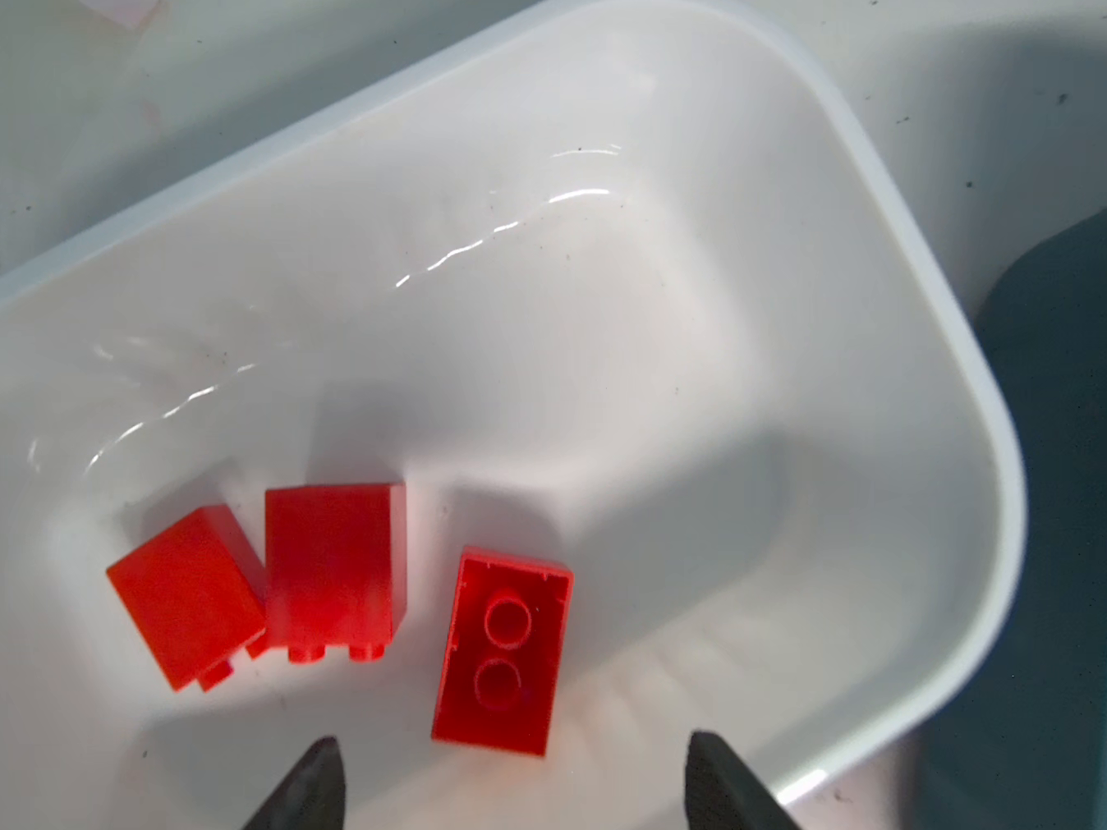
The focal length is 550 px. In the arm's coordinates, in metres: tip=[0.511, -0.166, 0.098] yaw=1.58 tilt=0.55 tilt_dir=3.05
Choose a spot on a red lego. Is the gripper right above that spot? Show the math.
Red lego: at (509, 609)
Where the gripper would land: (496, 652)
Error right in the image ≈ 0.003 m
Error up in the image ≈ 0.010 m
Image right, in the arm's axes = (cos(yaw), sin(yaw)) = (cos(1.58), sin(1.58)) = (-0.009, 1.000)
Image up, in the arm's axes = (-sin(yaw), cos(yaw)) = (-1.000, -0.009)
Move = error right × image right + error up × image up = 0.003 × (-0.009, 1.000) + 0.010 × (-1.000, -0.009) = (-0.010, 0.003) m
Goal = tip + move = (0.511, -0.166) + (-0.010, 0.003) = (0.501, -0.163) m
Length of the move = √((-0.010)² + 0.003²) = 0.010 m
Lined up (within 0.02 m)? 0.010 < 0.02, so yes
